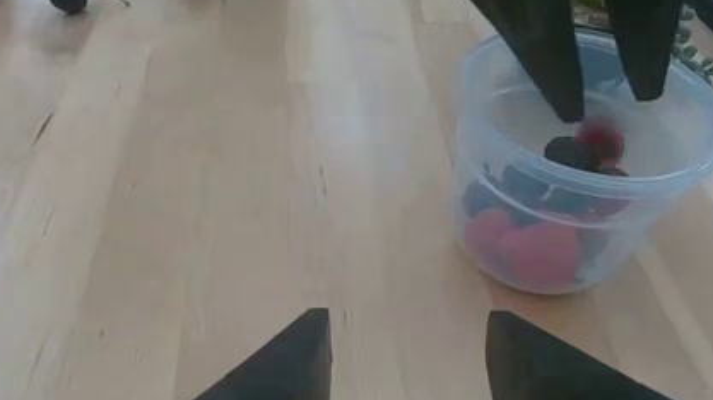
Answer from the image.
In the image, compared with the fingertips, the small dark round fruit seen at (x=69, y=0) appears higher.
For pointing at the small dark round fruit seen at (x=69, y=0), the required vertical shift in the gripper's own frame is up.
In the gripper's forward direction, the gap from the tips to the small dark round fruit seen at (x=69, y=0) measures 348 millimeters.
